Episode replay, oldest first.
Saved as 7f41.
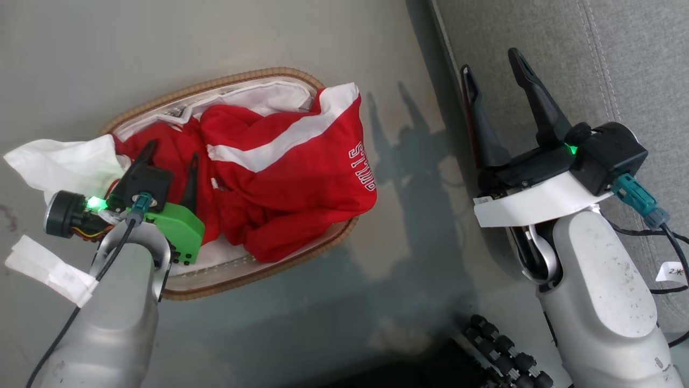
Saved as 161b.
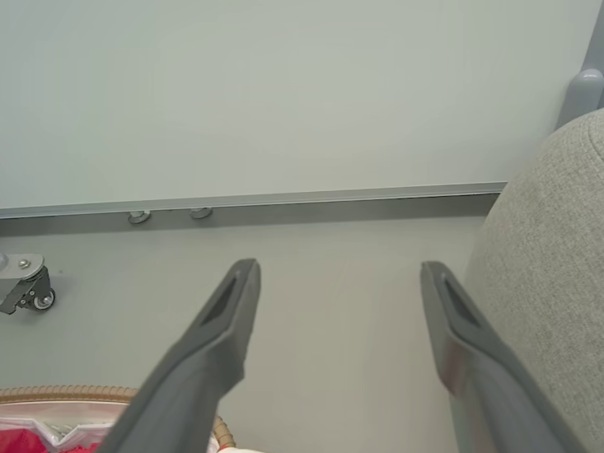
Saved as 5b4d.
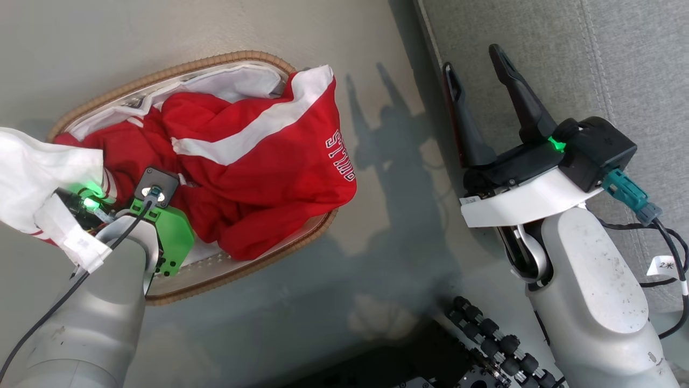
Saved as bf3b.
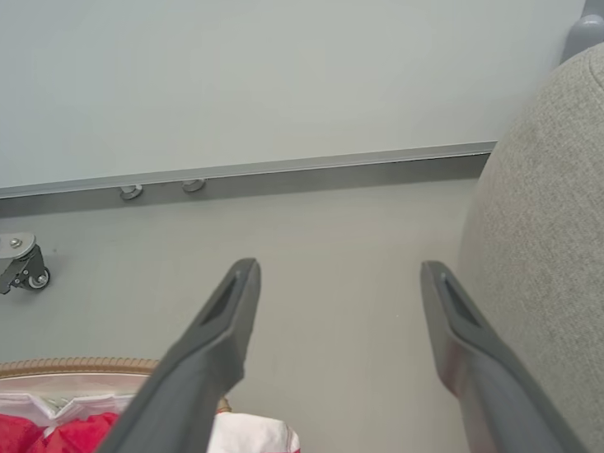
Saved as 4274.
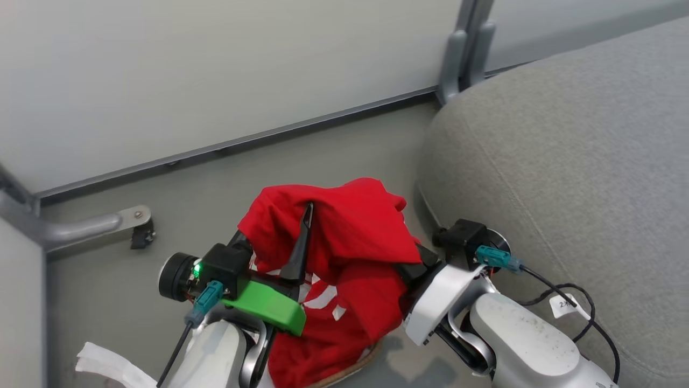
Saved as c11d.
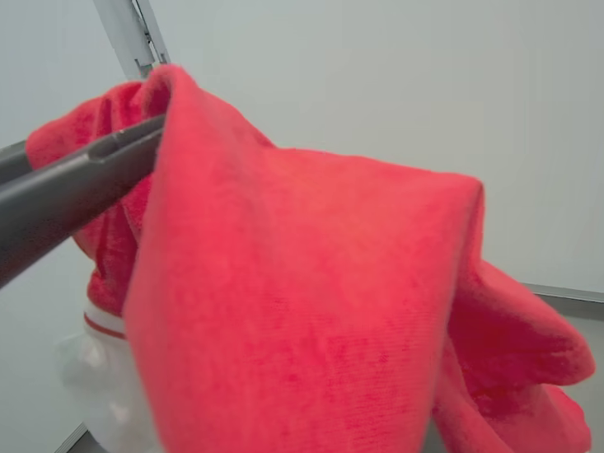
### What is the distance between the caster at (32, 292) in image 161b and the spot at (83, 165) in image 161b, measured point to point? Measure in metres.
Somewhere around 0.190 m.

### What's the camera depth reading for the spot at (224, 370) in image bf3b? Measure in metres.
Roughly 0.084 m from the viewpoint.

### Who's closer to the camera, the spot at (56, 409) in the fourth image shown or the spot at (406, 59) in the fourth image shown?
The closer one is the spot at (56, 409) in the fourth image shown.

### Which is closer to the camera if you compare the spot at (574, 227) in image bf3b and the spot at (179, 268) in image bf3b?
The spot at (574, 227) in image bf3b is closer to the camera.

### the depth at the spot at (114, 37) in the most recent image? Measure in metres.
Somewhere near 0.619 m.

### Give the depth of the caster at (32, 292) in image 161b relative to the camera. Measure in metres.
That's 0.573 m.

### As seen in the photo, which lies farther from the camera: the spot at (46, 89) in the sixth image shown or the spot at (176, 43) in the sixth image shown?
Probably the spot at (176, 43) in the sixth image shown.

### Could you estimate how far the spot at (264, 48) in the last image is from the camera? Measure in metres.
0.633 m or so.

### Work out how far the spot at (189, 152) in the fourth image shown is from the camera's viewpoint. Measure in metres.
About 0.584 m.

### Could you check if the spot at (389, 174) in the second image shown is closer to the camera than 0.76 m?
Yes

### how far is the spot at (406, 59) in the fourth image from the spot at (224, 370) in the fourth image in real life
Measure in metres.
Somewhere around 0.462 m.

